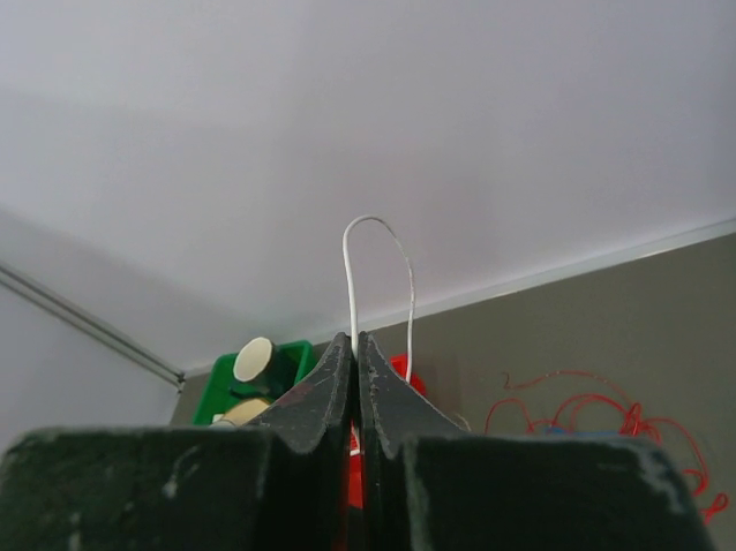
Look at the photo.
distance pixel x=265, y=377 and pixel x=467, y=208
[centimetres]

43.0 cm or so.

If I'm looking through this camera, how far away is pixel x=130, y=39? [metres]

The depth is 0.520 m.

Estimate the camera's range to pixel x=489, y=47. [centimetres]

Pixel x=489, y=47 sits about 49.2 cm away.

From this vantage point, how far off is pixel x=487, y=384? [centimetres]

Close to 65.4 cm.

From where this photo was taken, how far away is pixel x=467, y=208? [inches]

That's 25.9 in.

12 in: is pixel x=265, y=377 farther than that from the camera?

Yes

